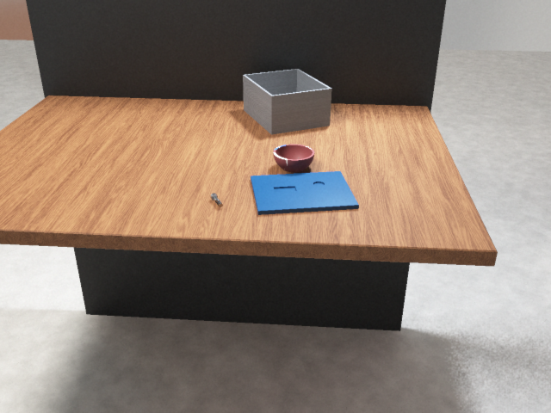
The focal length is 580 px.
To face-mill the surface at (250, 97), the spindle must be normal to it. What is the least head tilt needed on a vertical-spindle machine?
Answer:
Approximately 90°.
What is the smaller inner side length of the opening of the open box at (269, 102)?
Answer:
Approximately 14.3 centimetres.
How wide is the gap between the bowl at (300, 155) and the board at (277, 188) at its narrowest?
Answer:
Approximately 1.2 centimetres.
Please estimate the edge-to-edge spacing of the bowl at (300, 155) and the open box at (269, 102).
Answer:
Approximately 14.5 centimetres.
